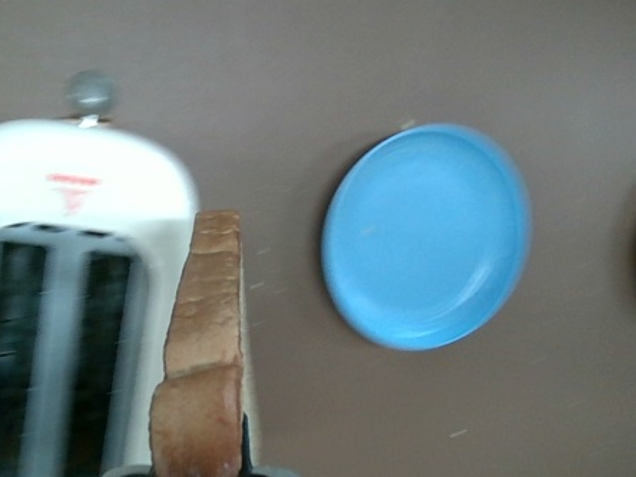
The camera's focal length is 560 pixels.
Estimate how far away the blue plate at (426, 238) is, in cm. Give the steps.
Real size: about 19.9 cm
Opposite edges: (426, 126), (426, 348)
Apparent size = 348 - 126 = 222 px
Depth = focal length * real size / apparent size = 560 * 19.9 / 222 = 50.2 cm
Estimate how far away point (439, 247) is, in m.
0.508
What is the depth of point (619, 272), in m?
0.583
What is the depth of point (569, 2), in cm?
51.8
